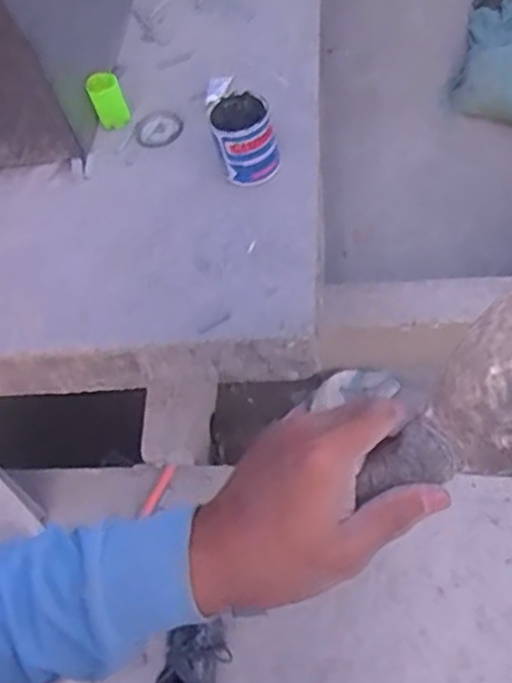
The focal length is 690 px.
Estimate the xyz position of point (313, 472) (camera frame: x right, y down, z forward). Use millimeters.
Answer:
(27, 61, 332)

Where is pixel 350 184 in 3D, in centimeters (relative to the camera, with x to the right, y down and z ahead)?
(30.2, -50.0, 214.7)

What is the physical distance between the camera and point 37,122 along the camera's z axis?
124.6 centimetres

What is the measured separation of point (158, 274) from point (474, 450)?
0.819 m

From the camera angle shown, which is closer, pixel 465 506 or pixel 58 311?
pixel 58 311

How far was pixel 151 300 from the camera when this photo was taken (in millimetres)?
1079

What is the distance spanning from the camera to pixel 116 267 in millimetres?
1122

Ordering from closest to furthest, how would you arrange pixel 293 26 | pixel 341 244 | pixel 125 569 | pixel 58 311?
pixel 125 569 < pixel 58 311 < pixel 293 26 < pixel 341 244

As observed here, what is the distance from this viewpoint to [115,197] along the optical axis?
3.933ft

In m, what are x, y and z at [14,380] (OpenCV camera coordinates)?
(-0.390, 0.060, 1.146)

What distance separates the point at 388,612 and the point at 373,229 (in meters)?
1.129

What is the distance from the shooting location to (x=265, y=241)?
1.101 metres

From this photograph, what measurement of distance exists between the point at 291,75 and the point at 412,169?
0.958m

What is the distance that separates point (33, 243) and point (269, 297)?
43.6 centimetres

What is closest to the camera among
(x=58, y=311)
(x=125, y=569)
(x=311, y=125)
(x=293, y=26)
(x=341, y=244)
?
(x=125, y=569)

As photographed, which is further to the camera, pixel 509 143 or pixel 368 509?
pixel 509 143

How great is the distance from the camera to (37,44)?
1.151 m

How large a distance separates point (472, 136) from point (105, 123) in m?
1.405

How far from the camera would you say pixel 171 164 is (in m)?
1.232

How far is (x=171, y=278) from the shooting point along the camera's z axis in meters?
1.094

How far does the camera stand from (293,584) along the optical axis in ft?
1.105

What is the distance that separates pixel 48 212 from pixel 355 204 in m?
1.138

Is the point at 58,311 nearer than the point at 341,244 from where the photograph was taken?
Yes
